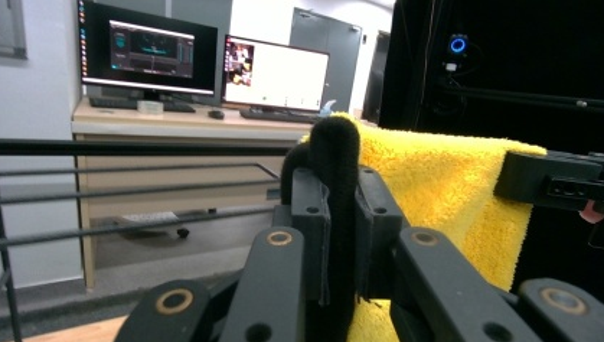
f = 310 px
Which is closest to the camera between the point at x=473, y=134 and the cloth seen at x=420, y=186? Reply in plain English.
Looks like the cloth seen at x=420, y=186.
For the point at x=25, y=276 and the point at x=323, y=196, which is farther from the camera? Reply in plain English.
The point at x=25, y=276 is the more distant one.
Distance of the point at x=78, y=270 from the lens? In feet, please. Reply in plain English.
4.1 feet or so.
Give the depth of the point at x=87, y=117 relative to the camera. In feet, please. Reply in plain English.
The depth is 3.7 feet.
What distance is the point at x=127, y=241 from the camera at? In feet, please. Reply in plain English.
Close to 5.6 feet.
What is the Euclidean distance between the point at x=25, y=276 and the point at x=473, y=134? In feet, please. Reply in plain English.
6.4 feet
